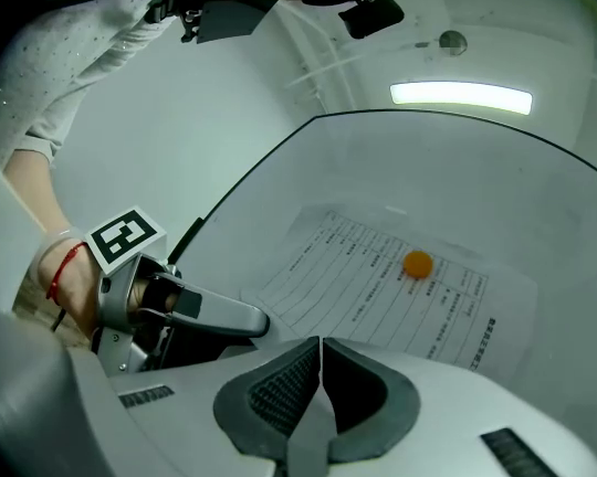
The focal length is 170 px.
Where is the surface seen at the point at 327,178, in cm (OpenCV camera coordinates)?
(5.2, -11.0, 29.4)

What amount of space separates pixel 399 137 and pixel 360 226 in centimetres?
24.7

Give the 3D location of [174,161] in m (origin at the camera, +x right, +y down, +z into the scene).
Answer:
(-1.145, -0.712, 1.318)

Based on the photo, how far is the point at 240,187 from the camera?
1.438 feet

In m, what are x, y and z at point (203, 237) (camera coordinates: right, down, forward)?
(-0.229, -0.004, 0.384)

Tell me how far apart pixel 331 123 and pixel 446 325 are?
546 millimetres

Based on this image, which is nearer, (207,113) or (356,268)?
(356,268)

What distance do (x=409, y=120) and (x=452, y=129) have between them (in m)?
0.105

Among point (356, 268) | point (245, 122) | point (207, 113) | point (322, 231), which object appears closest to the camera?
point (356, 268)

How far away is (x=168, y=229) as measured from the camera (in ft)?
4.750

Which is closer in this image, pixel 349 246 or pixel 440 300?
pixel 440 300

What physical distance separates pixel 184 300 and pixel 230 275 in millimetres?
145

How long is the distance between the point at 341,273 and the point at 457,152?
0.298 meters

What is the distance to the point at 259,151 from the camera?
5.821 feet

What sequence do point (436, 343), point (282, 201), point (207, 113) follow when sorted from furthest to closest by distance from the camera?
point (207, 113), point (282, 201), point (436, 343)

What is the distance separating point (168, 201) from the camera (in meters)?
1.387

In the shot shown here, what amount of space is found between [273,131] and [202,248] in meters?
1.906

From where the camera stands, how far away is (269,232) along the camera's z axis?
28.0 cm

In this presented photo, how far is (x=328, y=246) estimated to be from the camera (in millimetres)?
208

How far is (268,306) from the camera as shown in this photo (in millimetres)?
199

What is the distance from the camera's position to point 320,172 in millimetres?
314

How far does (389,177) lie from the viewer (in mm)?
233

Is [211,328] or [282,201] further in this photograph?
[282,201]
